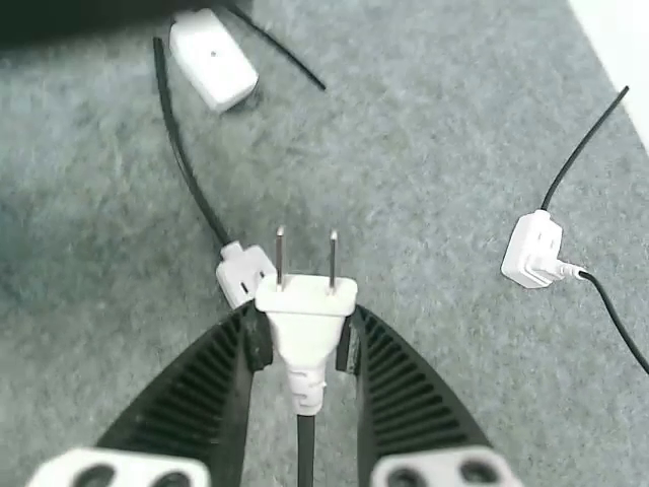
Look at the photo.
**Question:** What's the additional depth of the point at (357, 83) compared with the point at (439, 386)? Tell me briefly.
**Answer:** Roughly 22.1 cm.

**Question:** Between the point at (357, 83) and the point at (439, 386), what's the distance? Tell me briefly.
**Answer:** That's roughly 25.9 cm.

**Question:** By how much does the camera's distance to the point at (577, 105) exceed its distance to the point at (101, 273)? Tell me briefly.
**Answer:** 11.9 cm more distance.

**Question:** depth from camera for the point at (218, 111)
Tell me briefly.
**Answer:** Its depth is about 28.0 cm.

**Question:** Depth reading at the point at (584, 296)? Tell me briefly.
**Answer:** 34.3 cm or so.

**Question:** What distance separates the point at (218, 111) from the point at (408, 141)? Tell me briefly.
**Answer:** Somewhere around 13.0 cm.

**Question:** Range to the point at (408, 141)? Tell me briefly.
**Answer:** Maybe 32.2 cm.

